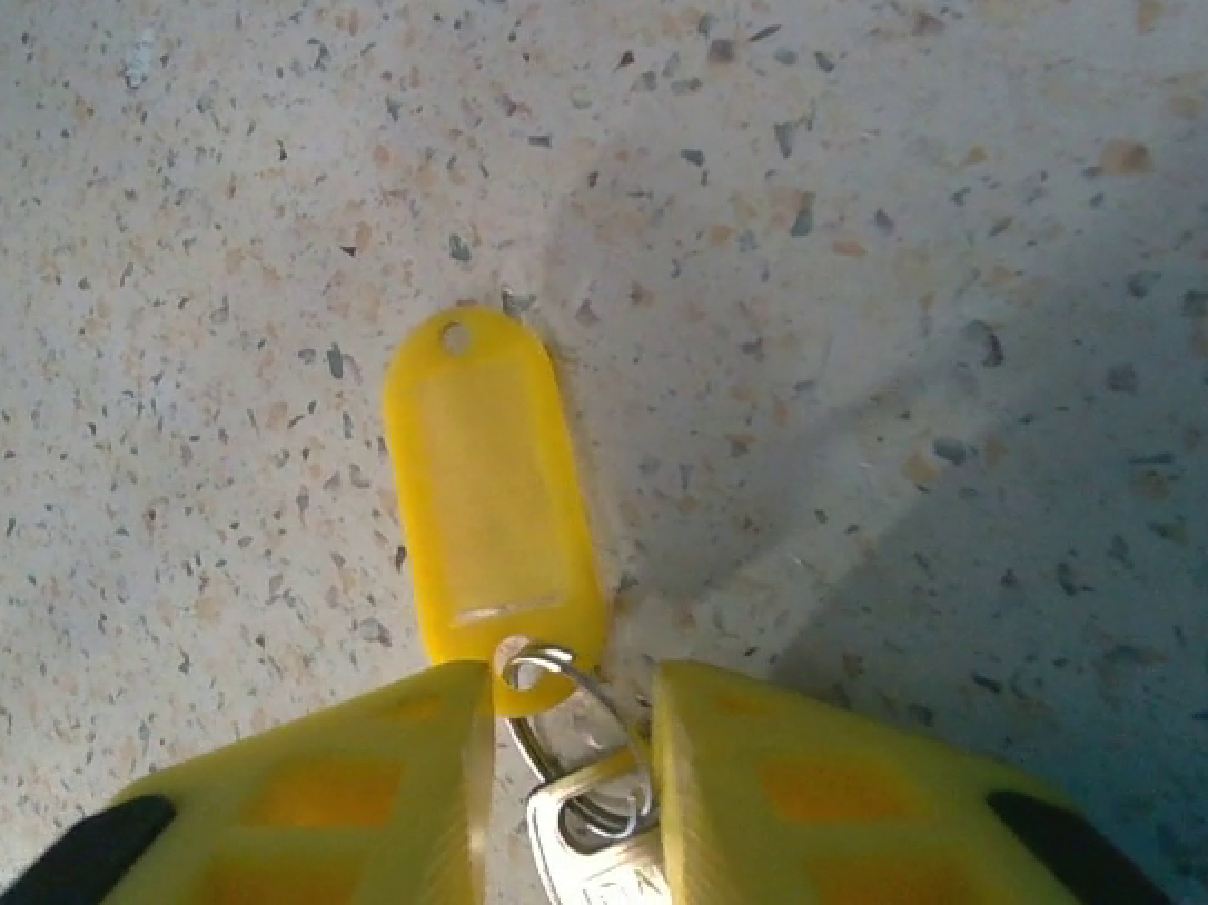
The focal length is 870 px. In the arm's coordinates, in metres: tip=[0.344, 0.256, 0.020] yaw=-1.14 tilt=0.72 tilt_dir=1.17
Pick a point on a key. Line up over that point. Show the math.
Key: at (612, 872)
Spot straight below the gripper: (604, 686)
Error right in the picture ≈ 0.000 m
Error up in the picture ≈ -0.022 m
Picture right, in the arm's axes = (cos(yaw), sin(yaw)) = (cos(-1.14), sin(-1.14)) = (0.418, -0.909)
Picture up, in the arm's axes = (-sin(yaw), cos(yaw)) = (0.909, 0.418)
Move = error right * picture right + error up * picture up = 0.000 * (0.418, -0.909) + (-0.022) * (0.909, 0.418) = (-0.020, -0.009) m
Goal = tip + move = (0.344, 0.256) + (-0.020, -0.009) = (0.324, 0.247) m
Length of the move = sqrt((-0.020)^2 + (-0.009)^2) = 0.022 m
Lined up already (within 0.02 m)? 0.022 >= 0.02, so no
